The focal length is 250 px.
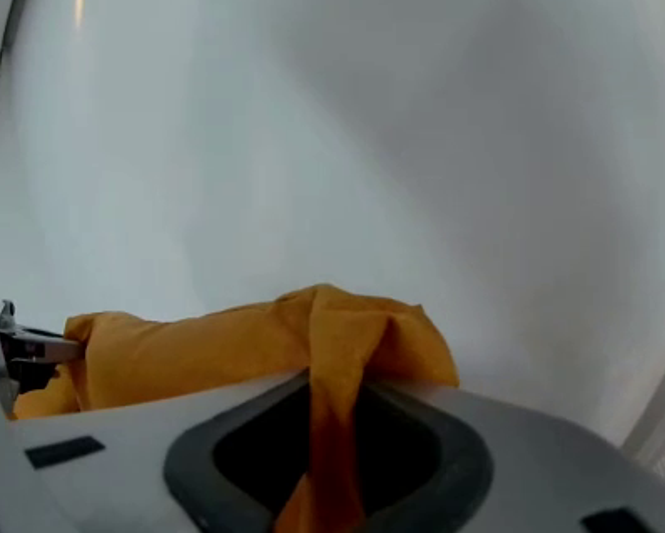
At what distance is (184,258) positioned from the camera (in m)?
0.401

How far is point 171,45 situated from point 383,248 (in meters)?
0.420

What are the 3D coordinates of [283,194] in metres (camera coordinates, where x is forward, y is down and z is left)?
(0.281, -0.083, 0.058)

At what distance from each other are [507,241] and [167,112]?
1.550 feet

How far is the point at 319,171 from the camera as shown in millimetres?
254

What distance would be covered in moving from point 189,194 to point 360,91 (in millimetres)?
284

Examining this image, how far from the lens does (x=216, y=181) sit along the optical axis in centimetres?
31.2

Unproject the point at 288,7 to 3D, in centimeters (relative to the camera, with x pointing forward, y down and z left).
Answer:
(18.8, -27.6, 5.1)

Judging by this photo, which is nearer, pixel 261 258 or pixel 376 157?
pixel 376 157

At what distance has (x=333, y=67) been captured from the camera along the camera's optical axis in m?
0.204

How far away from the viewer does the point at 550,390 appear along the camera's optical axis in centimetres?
24.6

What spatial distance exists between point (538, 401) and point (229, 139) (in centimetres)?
52.6

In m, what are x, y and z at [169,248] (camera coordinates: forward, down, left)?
(0.410, -0.028, 0.293)

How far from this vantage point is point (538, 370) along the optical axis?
0.243 metres

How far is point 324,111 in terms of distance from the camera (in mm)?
226

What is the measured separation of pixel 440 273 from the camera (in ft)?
0.815

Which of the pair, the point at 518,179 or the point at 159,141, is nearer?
the point at 518,179

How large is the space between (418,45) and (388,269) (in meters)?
0.224

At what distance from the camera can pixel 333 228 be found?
274 millimetres

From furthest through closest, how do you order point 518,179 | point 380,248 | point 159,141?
point 159,141
point 380,248
point 518,179

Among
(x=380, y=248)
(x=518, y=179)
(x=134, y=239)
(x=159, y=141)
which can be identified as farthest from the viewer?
(x=134, y=239)

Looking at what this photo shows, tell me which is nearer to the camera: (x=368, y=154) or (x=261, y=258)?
(x=368, y=154)

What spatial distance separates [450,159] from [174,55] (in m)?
0.400
